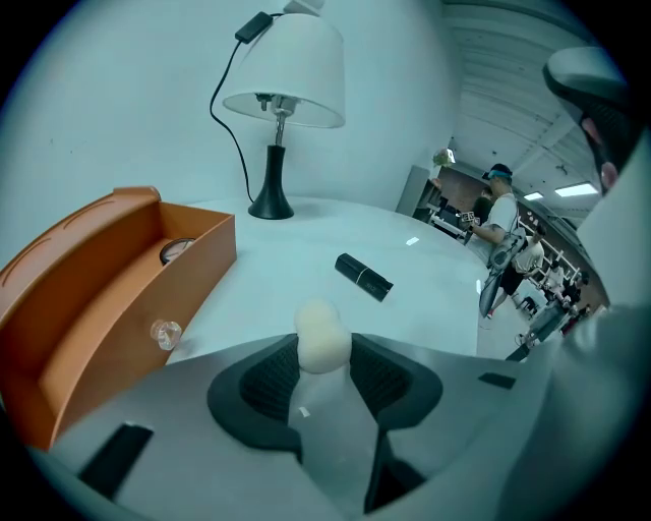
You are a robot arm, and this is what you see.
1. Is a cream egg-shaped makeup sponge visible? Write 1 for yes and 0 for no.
1
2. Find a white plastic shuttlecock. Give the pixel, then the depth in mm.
I don't see the white plastic shuttlecock anywhere in the frame.
